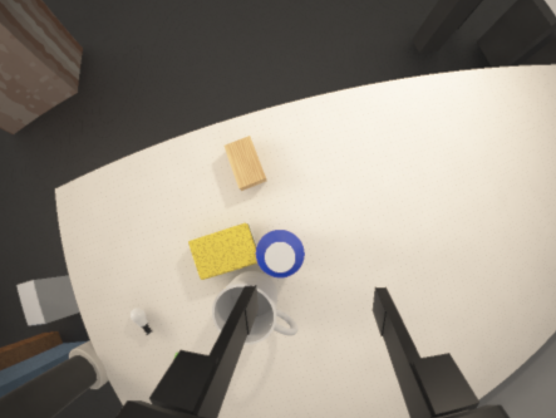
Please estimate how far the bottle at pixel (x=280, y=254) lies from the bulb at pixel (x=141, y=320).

0.299 meters.

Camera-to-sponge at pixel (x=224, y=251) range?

0.389 meters.

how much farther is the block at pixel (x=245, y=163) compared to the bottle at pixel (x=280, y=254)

0.140 meters.

